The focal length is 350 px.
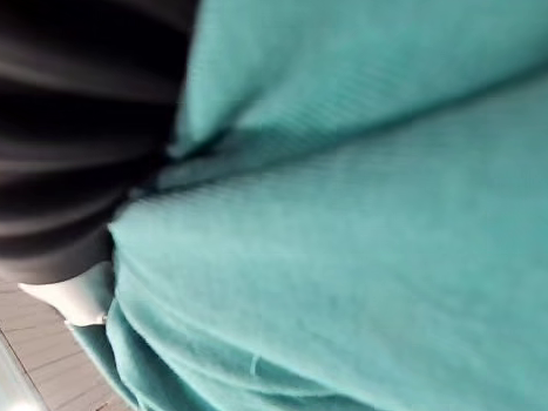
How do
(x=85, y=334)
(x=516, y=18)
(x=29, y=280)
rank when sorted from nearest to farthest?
(x=516, y=18) → (x=29, y=280) → (x=85, y=334)

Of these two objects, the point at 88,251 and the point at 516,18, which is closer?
the point at 516,18

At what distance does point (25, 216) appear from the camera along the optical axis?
57mm

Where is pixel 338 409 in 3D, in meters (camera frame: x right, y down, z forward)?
(0.014, 0.044, 0.072)

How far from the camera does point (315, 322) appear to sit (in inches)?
2.38

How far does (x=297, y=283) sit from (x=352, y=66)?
3.3cm

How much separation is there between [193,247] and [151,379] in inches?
1.88

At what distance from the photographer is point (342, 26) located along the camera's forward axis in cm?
4.8

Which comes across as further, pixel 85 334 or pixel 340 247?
pixel 85 334

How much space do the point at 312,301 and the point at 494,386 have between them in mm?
28

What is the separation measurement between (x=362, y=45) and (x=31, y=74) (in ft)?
0.137

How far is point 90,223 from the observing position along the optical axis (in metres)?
0.066

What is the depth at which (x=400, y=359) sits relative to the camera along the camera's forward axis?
5.5 centimetres

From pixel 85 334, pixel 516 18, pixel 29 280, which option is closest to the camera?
pixel 516 18

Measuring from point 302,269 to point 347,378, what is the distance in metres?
0.022

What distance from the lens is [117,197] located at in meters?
0.064

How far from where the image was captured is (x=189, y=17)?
4.9 cm

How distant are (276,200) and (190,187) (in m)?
0.016

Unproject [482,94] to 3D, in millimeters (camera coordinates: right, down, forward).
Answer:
(26, -13, 47)

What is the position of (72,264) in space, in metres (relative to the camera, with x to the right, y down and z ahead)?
(-0.043, 0.013, 0.072)

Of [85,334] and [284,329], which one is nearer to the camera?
[284,329]

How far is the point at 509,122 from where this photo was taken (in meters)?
0.045

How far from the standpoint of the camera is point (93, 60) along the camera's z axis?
0.045 m
